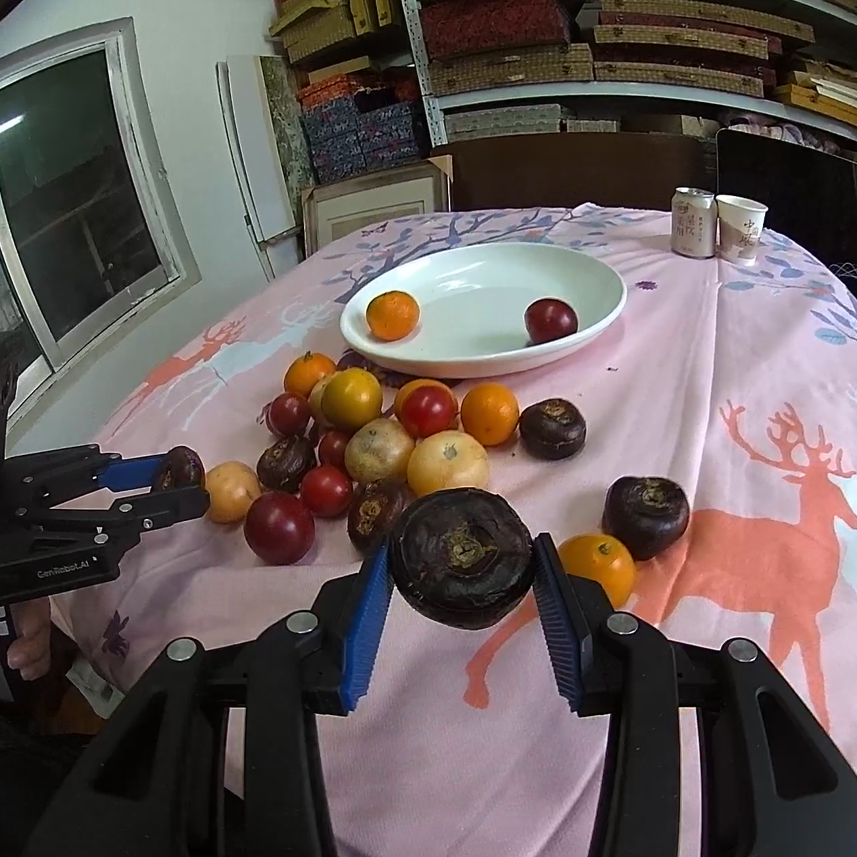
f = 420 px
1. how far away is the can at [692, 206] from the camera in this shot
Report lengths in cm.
approx. 41.2cm
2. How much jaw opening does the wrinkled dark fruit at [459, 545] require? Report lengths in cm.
approx. 3.9cm
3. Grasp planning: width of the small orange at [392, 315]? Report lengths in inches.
approx. 1.8in
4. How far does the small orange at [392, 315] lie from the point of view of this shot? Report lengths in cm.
approx. 34.1cm
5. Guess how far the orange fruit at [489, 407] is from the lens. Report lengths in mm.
approx. 241mm
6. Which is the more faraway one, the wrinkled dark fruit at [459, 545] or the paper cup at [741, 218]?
the paper cup
